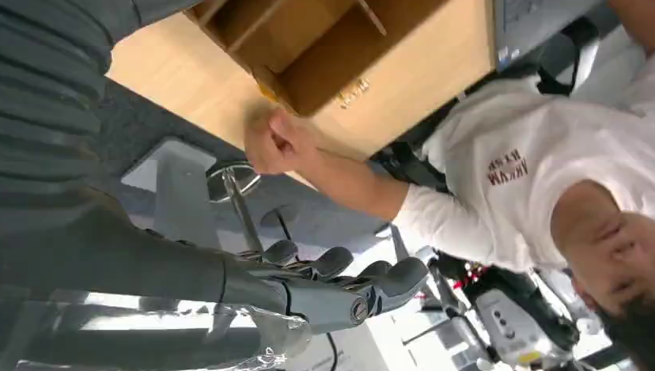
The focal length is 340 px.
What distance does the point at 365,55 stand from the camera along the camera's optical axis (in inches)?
11.08

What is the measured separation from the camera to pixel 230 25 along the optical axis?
0.835ft

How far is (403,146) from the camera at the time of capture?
3.542 ft

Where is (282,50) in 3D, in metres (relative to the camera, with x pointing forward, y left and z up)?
(0.316, 0.042, 0.125)

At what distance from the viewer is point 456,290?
2084 mm

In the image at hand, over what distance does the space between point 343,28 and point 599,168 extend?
0.592 m

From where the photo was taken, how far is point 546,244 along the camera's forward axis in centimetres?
64.4

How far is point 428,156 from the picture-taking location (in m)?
1.037

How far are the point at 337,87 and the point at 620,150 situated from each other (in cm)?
62.2

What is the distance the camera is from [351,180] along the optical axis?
62.6 centimetres

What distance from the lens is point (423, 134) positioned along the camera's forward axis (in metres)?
1.029

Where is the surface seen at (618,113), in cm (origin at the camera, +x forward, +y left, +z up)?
(64.7, -55.2, 13.7)

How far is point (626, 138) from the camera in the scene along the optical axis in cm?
62.4

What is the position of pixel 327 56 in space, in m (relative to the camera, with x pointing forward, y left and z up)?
(0.306, 0.000, 0.115)
